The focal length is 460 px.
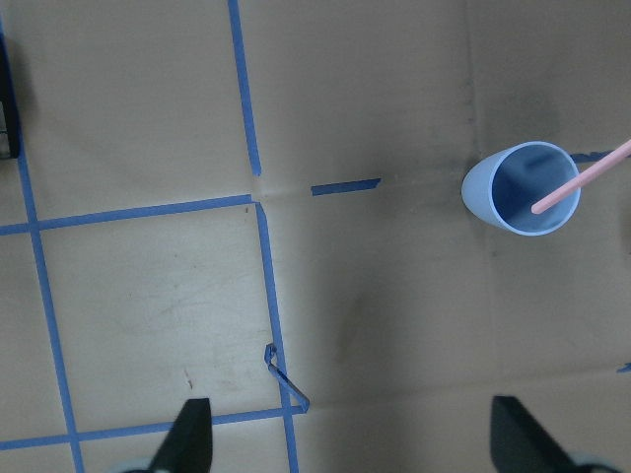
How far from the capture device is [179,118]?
1.541 feet

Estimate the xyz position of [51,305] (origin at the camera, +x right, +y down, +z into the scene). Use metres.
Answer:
(-0.288, 0.075, 0.488)

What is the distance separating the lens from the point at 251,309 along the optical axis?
19.41 inches

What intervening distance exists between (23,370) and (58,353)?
44 mm

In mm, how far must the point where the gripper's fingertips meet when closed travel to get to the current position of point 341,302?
334

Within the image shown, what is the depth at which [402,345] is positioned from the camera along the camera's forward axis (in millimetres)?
500

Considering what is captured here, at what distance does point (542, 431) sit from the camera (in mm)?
121

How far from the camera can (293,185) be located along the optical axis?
47.9 cm

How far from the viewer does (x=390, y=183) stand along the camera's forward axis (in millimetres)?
481

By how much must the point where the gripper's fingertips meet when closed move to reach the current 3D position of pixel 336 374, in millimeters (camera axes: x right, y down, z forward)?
(7, 95, 342)

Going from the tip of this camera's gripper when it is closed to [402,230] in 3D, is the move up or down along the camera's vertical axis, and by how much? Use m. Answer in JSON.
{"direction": "up", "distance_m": 0.065}

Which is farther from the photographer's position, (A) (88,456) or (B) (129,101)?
(A) (88,456)

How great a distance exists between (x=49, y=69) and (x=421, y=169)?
15.54 inches

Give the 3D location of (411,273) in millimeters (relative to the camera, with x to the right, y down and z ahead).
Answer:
(99, 41, 492)

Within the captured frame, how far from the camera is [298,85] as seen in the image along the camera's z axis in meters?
0.468

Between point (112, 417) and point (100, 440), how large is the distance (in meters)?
0.032

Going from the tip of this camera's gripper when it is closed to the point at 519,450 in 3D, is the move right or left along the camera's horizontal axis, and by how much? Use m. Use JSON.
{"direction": "right", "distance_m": 0.043}

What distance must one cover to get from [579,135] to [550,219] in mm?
138

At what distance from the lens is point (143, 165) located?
1.556 feet

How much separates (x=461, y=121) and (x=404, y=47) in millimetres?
96

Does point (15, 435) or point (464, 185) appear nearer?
point (464, 185)

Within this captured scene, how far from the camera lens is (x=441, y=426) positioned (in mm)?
512

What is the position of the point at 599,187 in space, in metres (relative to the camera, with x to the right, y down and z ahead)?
(0.299, -0.051, 0.485)

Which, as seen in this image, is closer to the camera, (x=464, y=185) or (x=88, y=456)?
(x=464, y=185)

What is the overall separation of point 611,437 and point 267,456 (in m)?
0.393
